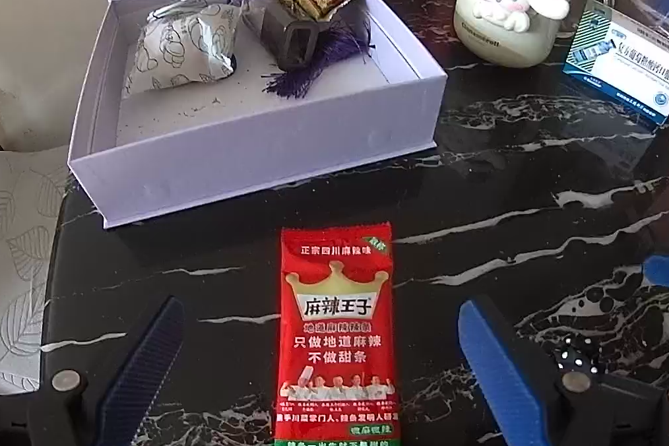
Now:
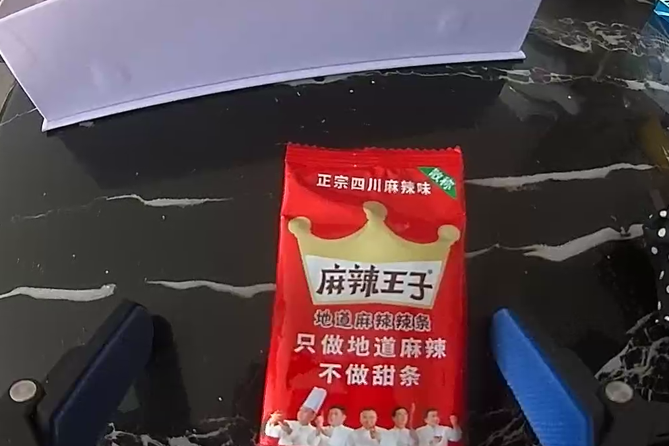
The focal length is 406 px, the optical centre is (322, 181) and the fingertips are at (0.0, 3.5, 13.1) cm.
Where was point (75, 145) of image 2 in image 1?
[128, 237]
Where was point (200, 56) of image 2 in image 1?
[214, 177]
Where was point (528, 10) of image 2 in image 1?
[431, 117]
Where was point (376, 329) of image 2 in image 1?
[339, 332]
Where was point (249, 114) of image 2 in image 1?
[248, 211]
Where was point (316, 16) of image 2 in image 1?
[285, 147]
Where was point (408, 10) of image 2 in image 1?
[345, 135]
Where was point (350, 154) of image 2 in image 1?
[321, 232]
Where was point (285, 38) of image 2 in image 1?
[267, 162]
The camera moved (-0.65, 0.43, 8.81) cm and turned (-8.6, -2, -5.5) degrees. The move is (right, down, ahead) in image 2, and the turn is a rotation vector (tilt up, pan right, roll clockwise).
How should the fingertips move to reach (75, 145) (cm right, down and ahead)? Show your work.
In image 1: (128, 237)
Lens distortion: too large to triangulate
Depth by eye ≈ 14.6 cm
Right of the camera ≈ -10.3 cm
Down from the camera ≈ -1.5 cm
From the fingertips = (right, down, depth) - fingertips = (-10.3, -1.5, 14.6) - (0.0, 3.5, 13.1) = (-10.3, -5.0, 1.5) cm
Is that point where the fingertips would close? no
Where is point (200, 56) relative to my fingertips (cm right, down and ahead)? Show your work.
In image 1: (214, 177)
Lens distortion: too large to triangulate
Depth by eye ≈ 14.2 cm
Right of the camera ≈ -4.5 cm
Down from the camera ≈ -4.7 cm
From the fingertips = (right, down, depth) - fingertips = (-4.5, -4.7, 14.2) - (0.0, 3.5, 13.1) = (-4.5, -8.2, 1.1) cm
Is that point where the fingertips would close? no
